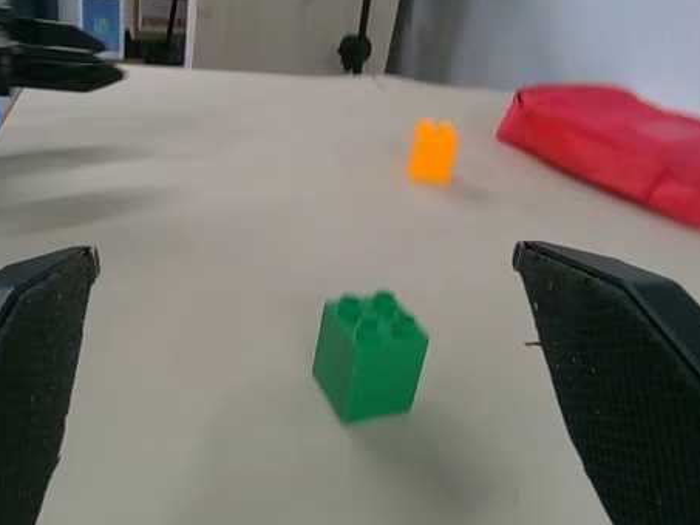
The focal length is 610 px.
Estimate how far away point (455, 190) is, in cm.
47.9
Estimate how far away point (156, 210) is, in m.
0.381
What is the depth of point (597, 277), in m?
0.081
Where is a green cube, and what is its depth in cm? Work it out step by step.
Position in the image: (371, 348)
Edge pixels: (357, 420), (382, 292)
Size in pixels = sqrt((382 - 357)**2 + (420 - 292)**2) = 130 px
Real size ~ 5.1 cm
Distance = focal length * real size / size in pixels = 610 * 5.1 / 130 = 23.9 cm
